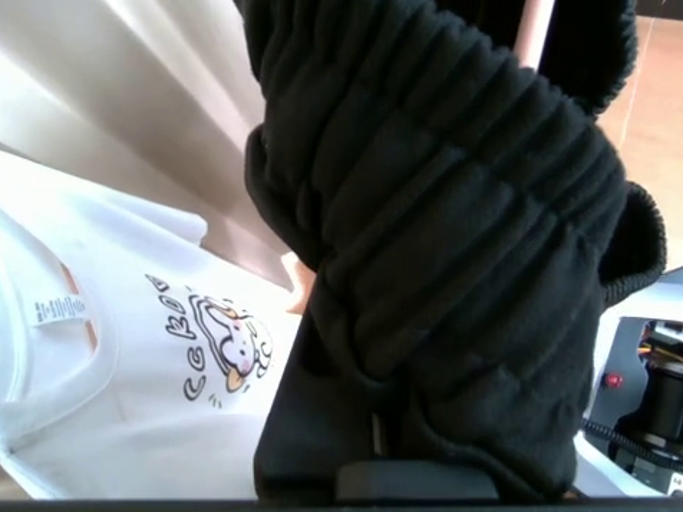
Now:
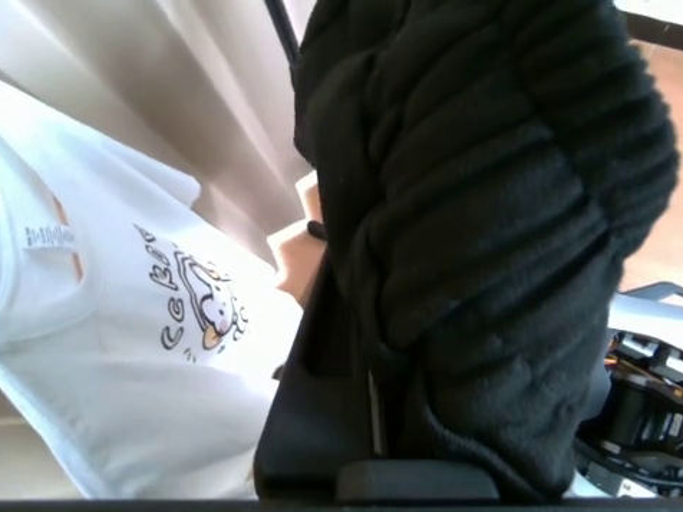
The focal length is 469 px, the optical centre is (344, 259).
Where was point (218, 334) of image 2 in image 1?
[242, 375]
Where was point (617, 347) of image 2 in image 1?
[650, 335]
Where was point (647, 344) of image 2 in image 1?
[681, 330]
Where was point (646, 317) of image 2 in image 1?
[678, 302]
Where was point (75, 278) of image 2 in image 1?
[89, 348]
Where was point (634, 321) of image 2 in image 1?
[666, 308]
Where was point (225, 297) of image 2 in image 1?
[245, 335]
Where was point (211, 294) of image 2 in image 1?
[230, 335]
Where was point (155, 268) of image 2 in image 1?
[171, 320]
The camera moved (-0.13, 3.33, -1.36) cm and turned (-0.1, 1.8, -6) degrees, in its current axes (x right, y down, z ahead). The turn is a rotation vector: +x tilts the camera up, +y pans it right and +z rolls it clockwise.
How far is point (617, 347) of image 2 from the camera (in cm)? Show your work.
In image 1: (650, 335)
Lens distortion: small
With the camera's turn undone = (650, 335) rotated by (0.1, -1.8, 6) degrees = (620, 363)
Disparity in y = 363 - 347 = 16 px
Pixels from centre = 363 - 259 = 104 px
Depth = (focal length * move down - pixels from centre * move ahead) / disparity = (469 * 3.33 - 104 * (-1.36)) / 16 = (1561.77 - (-141.44)) / 16 = 1703.21 / 16 = 106.5 cm
